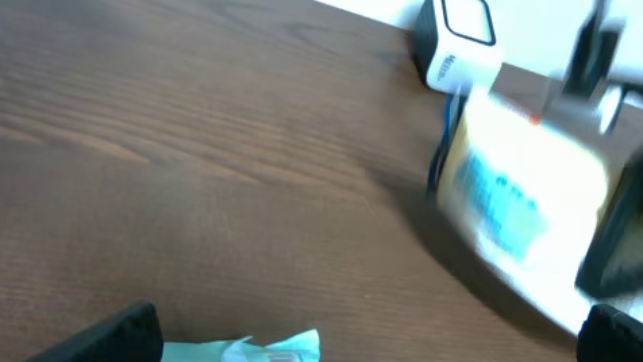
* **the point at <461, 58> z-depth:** 465 mm
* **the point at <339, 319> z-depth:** 261 mm
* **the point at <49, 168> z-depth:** 273 mm
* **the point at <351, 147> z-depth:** 376 mm
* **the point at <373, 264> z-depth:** 297 mm
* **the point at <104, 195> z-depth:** 271 mm
